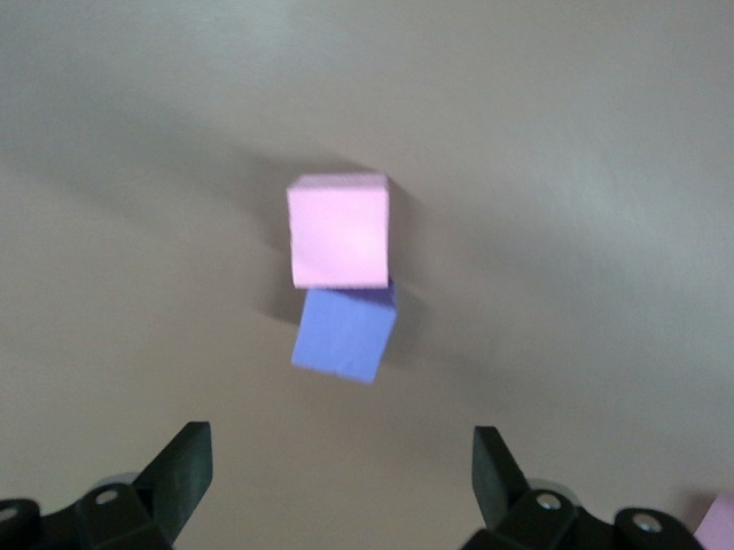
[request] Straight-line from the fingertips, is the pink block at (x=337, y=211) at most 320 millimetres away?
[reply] yes
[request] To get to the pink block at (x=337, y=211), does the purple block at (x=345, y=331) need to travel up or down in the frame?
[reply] up
